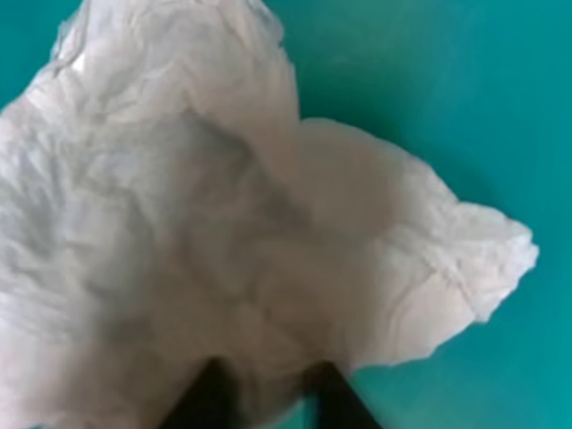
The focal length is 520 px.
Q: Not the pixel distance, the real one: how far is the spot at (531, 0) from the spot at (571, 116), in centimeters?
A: 2.3
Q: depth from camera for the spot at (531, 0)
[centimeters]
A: 9.7
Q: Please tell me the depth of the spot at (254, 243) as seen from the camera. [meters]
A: 0.100
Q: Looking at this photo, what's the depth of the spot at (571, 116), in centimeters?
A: 10.1
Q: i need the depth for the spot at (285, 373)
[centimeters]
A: 10.3
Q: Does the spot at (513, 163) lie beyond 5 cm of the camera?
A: Yes
